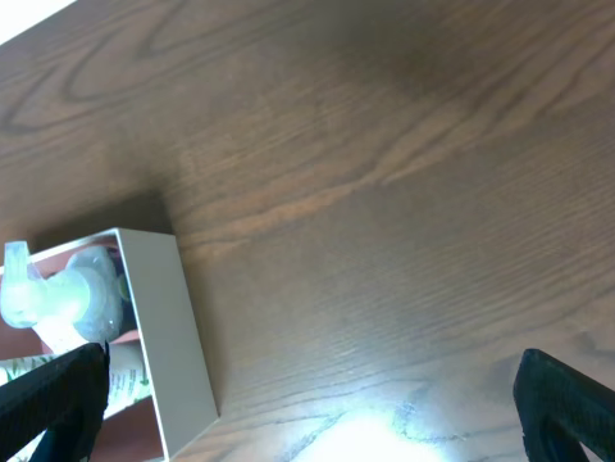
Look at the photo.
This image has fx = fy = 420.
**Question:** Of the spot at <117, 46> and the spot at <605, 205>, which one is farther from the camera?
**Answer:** the spot at <117, 46>

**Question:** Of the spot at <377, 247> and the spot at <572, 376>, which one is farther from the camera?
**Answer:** the spot at <377, 247>

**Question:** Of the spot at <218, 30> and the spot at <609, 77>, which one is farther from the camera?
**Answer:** the spot at <218, 30>

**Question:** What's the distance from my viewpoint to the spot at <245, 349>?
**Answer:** about 40.5 centimetres

